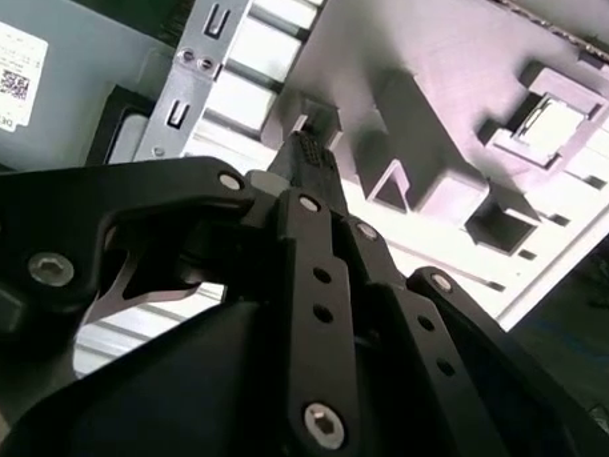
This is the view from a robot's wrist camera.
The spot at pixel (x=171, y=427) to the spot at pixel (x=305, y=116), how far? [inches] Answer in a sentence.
The distance separating the spot at pixel (x=171, y=427) and the spot at pixel (x=305, y=116) is roughly 11.1 in.

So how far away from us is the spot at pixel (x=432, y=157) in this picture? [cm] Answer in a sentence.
The z-distance from the camera to the spot at pixel (x=432, y=157) is 25.8 cm.

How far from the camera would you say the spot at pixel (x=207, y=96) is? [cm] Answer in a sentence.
The spot at pixel (x=207, y=96) sits 18.6 cm from the camera.

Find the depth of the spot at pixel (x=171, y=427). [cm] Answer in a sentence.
The spot at pixel (x=171, y=427) sits 6.4 cm from the camera.

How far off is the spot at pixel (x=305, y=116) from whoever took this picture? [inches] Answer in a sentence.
The spot at pixel (x=305, y=116) appears at a camera distance of 13.0 in.

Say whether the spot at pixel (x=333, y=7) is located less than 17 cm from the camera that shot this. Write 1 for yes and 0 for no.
0

